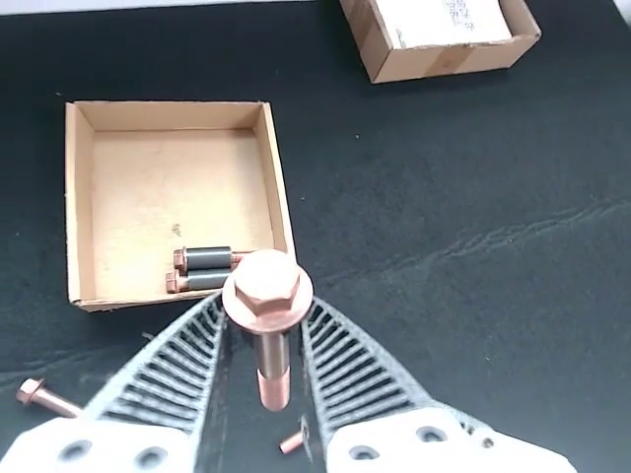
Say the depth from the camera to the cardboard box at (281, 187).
about 36.8 cm
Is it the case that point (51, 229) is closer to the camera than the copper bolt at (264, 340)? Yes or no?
no
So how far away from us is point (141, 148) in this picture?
about 37.7 cm
